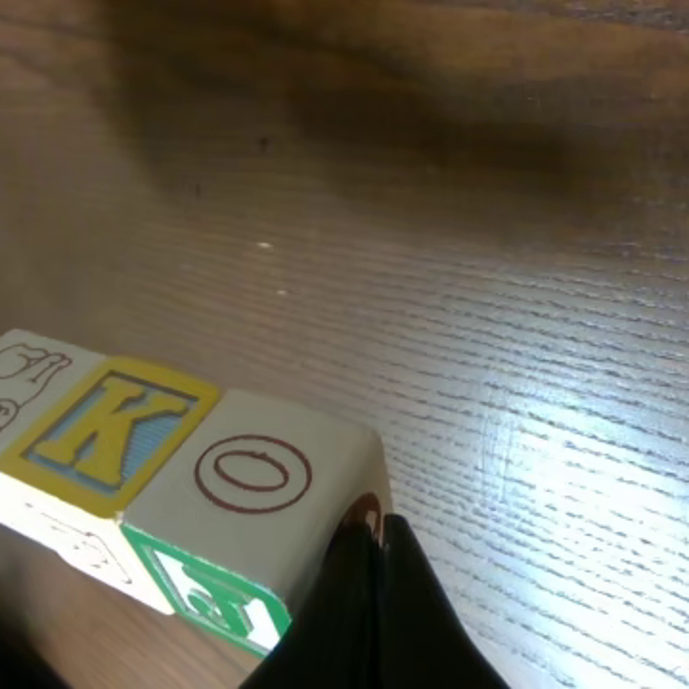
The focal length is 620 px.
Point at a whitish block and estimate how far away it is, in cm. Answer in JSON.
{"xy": [232, 519], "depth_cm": 9.0}
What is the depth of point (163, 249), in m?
0.25
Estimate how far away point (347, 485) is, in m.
0.09
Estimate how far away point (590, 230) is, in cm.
15.5
